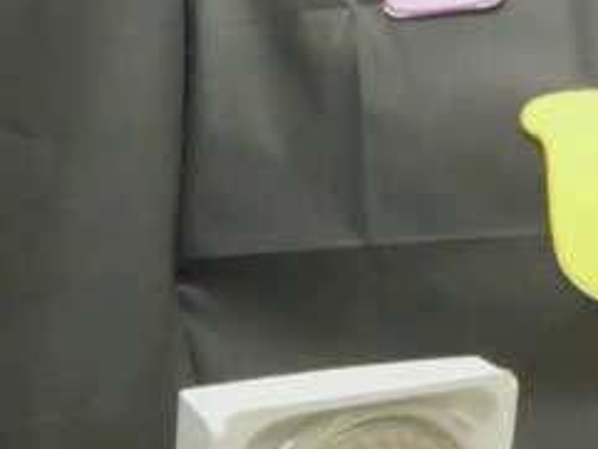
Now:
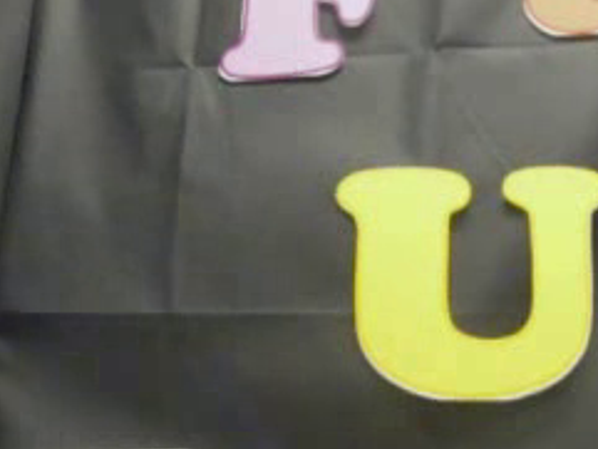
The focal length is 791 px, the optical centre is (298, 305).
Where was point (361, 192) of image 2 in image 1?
[545, 115]
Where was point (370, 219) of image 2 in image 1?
[557, 141]
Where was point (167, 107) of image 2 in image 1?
[338, 47]
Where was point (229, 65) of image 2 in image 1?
[395, 3]
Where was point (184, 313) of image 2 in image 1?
[384, 245]
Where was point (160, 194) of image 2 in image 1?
[343, 132]
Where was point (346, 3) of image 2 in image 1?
out of view
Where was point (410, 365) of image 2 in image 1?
out of view
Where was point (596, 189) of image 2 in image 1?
out of view
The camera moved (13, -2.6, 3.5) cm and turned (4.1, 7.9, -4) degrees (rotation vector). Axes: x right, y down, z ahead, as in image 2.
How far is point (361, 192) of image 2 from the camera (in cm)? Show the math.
Match in image 1: (545, 115)
Lens distortion: too large to triangulate
Depth by eye ≈ 105.7 cm
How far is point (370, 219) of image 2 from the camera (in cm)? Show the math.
Match in image 1: (557, 141)
Lens distortion: too large to triangulate
Depth by eye ≈ 104.5 cm
